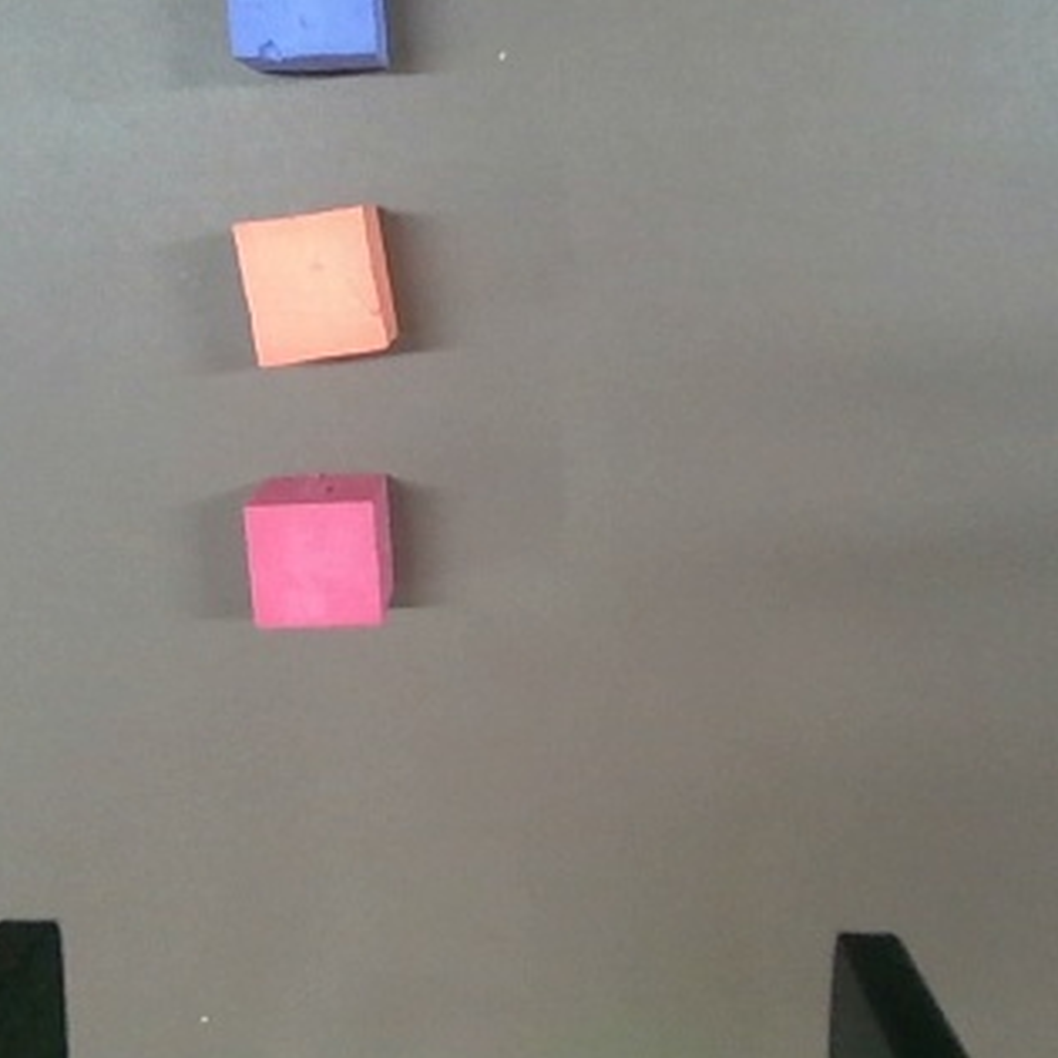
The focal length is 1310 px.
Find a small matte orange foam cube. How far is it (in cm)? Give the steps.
Location: (314, 267)
Endpoints: (306, 216), (327, 356)
Span in pixels = sqrt((327 - 306)**2 + (356 - 216)**2) = 142 px
Real span ~ 6.1 cm
Distance from the camera = focal length * real span / span in pixels = 1310 * 6.1 / 142 = 56.3 cm
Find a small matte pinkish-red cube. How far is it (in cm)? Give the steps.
Location: (314, 532)
Endpoints: (319, 475), (319, 626)
Span in pixels = 626 - 475 = 151 px
Real span ~ 7.3 cm
Distance from the camera = focal length * real span / span in pixels = 1310 * 7.3 / 151 = 63.3 cm
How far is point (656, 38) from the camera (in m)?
0.604
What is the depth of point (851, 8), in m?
0.602
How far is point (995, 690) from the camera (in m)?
0.684
